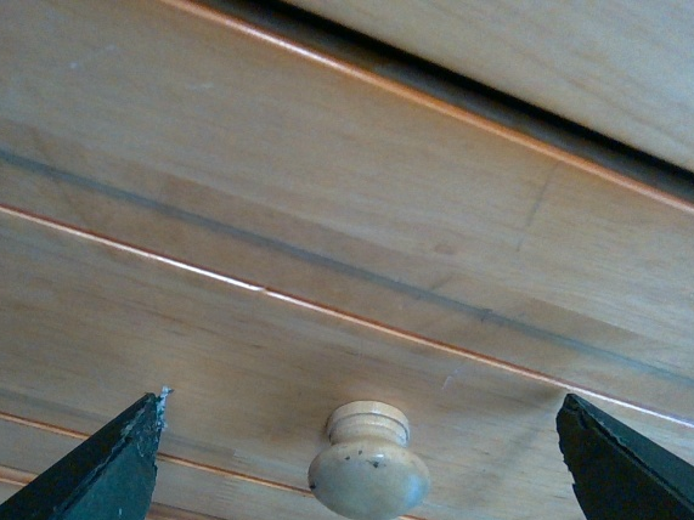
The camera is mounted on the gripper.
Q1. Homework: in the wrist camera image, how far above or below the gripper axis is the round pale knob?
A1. 1.0 cm down relative to the gripper axis.

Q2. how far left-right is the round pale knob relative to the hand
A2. Roughly 0.3 cm right.

